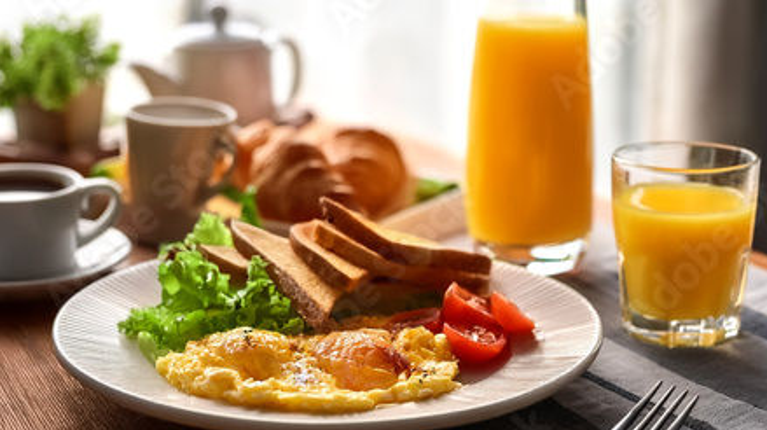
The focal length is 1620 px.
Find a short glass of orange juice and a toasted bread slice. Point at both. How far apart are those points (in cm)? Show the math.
Short glass of orange juice: at (684, 238), depth ≈ 91.6 cm
Toasted bread slice: at (395, 268), depth ≈ 93.0 cm
Difference in the image plane ≈ 16.4 cm
Depth difference = 93.0 - 91.6 = 1.4 cm
Distance = sqrt(difference in the image plane^2 + depth difference^2) = sqrt(16.4^2 + 1.4^2) = 16.5 cm
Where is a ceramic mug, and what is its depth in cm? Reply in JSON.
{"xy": [175, 163], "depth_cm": 109.7}
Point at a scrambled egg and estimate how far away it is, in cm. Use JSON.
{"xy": [313, 367], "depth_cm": 81.6}
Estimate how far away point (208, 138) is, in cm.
110.6
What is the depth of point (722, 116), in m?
1.43
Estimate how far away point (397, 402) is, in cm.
79.2
